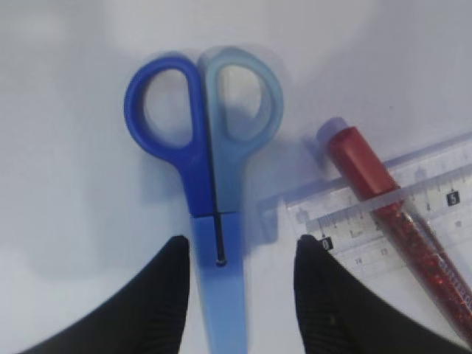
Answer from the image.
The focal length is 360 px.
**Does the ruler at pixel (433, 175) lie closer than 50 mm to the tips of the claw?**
Nope.

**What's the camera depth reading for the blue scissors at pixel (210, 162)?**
The camera depth at the blue scissors at pixel (210, 162) is 125 mm.

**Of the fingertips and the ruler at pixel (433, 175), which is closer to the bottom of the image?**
The fingertips are nearer the bottom of the image than the ruler at pixel (433, 175).

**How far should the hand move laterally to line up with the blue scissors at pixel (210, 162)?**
To line the gripper up with the blue scissors at pixel (210, 162), it needs to move 11 mm to the left.

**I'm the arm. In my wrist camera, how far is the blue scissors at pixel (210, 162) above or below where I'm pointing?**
The up/down offset of the blue scissors at pixel (210, 162) from the tool axis, in the gripper's own frame, is 29 mm up.

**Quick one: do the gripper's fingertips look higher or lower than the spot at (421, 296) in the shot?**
In the shot, the gripper's fingertips appear higher than the spot at (421, 296).

